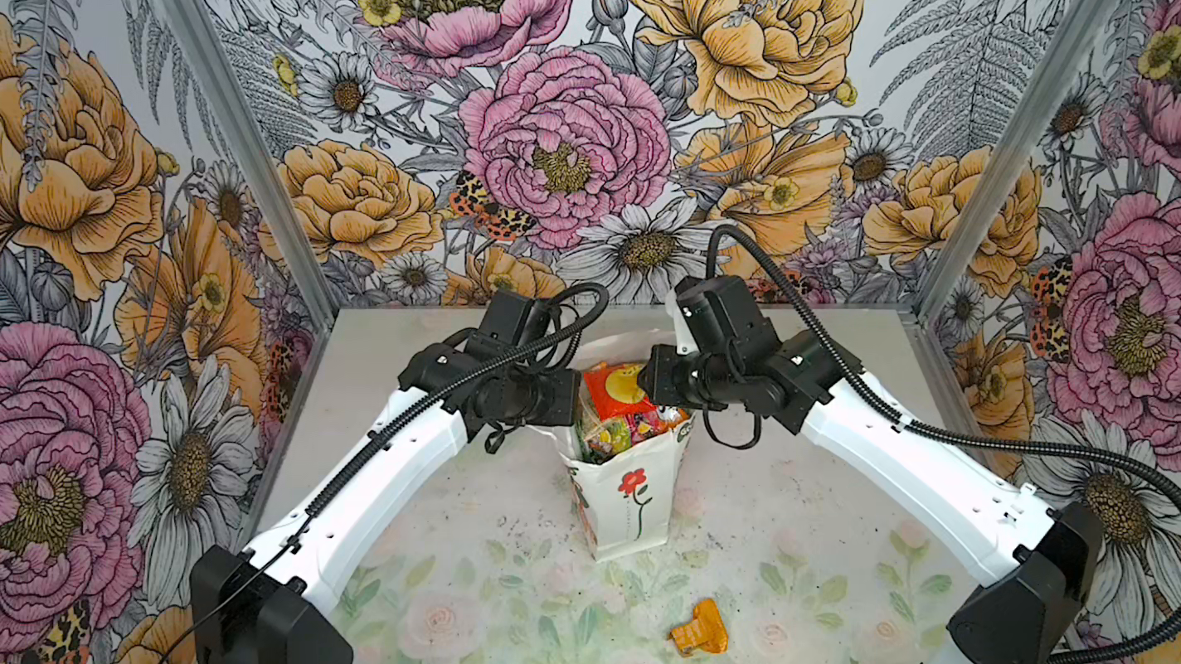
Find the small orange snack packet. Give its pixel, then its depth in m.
(706, 632), 0.838 m
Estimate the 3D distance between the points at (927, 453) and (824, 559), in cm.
48.8
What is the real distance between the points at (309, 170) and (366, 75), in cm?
20.1
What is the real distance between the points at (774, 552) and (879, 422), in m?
0.488
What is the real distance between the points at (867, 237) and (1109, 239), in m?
0.374
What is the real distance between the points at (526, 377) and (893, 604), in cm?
62.4
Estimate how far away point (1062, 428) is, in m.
0.927
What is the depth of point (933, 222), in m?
1.133
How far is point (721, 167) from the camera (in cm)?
103.9
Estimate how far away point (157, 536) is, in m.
0.794
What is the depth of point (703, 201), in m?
1.087
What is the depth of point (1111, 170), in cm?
83.5
